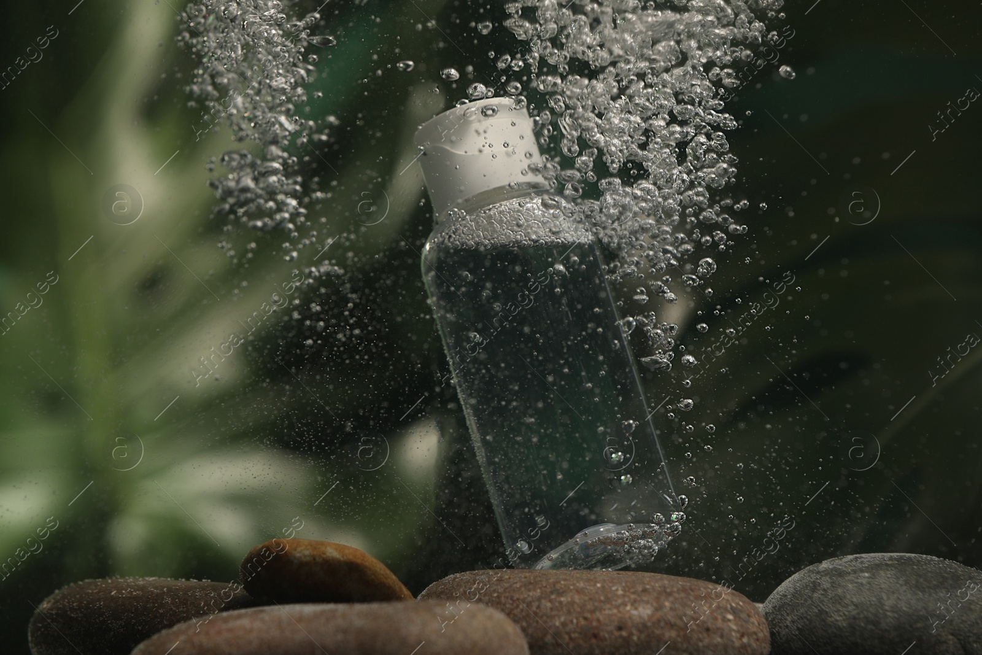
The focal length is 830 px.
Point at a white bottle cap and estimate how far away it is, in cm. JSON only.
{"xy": [477, 151], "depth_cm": 24.6}
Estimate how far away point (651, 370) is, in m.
0.29
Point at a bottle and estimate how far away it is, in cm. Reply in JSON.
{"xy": [537, 350], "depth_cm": 26.4}
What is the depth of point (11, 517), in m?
0.27
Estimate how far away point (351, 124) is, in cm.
28.4
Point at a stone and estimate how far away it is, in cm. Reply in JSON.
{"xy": [317, 574], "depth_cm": 21.2}
